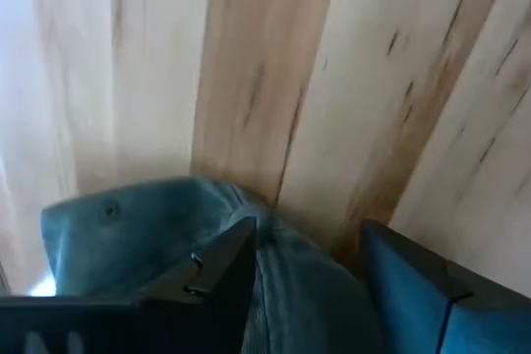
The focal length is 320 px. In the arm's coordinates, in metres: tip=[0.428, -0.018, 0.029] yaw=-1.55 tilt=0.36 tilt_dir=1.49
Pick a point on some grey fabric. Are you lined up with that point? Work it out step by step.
Grey fabric: at (293, 285)
Where the gripper would land: (327, 216)
Offset right in the image ≈ -0.006 m
Offset up in the image ≈ -0.018 m
Image right, in the arm's axes = (cos(yaw), sin(yaw)) = (cos(-1.55), sin(-1.55)) = (0.021, -1.000)
Image up, in the arm's axes = (-sin(yaw), cos(yaw)) = (1.000, 0.021)
Move = offset right × image right + offset up × image up = -0.006 × (0.021, -1.000) + (-0.018) × (1.000, 0.021) = (-0.018, 0.006) m
Target = tip + move = (0.428, -0.018) + (-0.018, 0.006) = (0.410, -0.012) m
Distance to move = √((-0.018)² + 0.006²) = 0.019 m
Lined up (within 0.02 m)? 0.019 < 0.02, so yes
